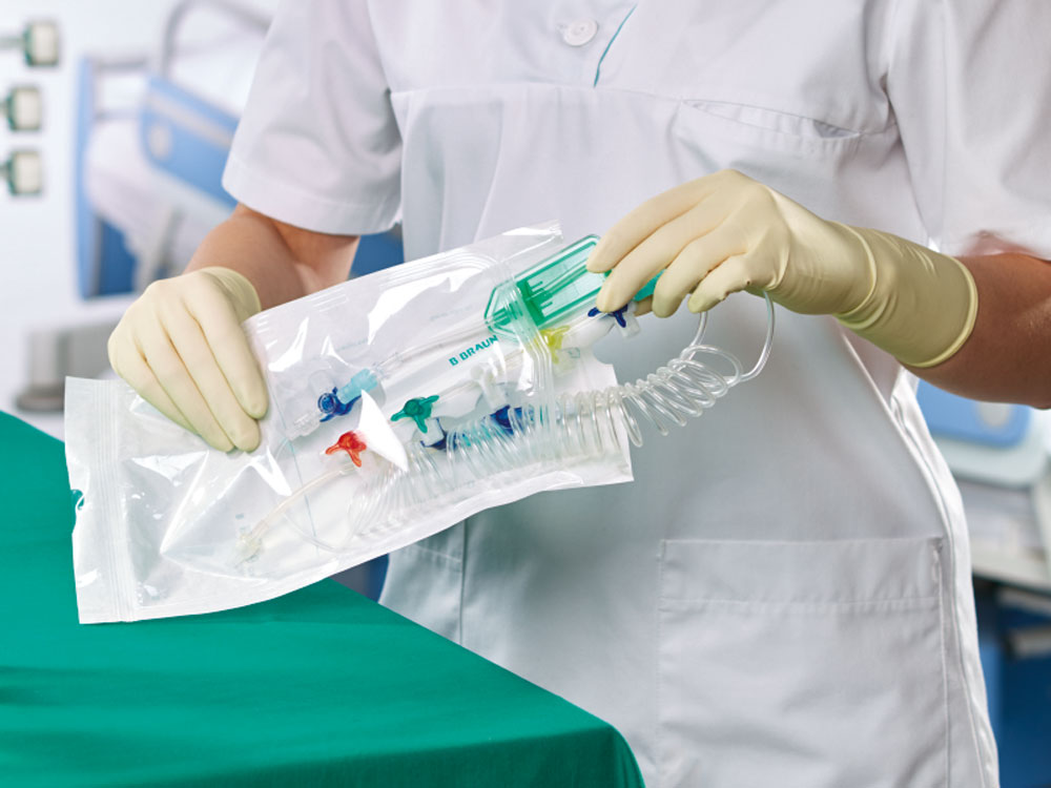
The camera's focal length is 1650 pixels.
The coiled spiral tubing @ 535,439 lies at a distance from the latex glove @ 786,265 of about 18 centimeters.
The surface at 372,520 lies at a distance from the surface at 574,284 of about 18 centimeters.
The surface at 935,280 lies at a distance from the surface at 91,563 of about 53 centimeters.
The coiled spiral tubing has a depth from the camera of 96 centimeters.
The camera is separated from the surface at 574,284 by 99 centimeters.
